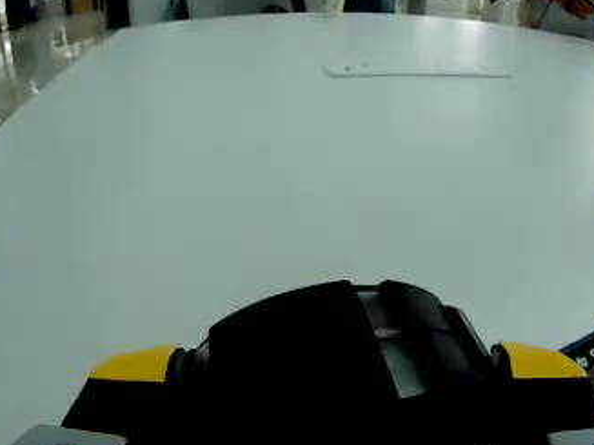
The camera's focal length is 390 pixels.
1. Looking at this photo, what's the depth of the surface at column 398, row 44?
Somewhere near 0.667 m.
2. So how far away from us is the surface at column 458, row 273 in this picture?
Close to 0.204 m.
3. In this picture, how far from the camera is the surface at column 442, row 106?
That's 0.407 m.
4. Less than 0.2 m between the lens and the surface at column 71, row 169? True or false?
False
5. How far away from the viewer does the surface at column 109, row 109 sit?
0.411 m.
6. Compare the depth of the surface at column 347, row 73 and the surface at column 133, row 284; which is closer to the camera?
Should be the surface at column 133, row 284.
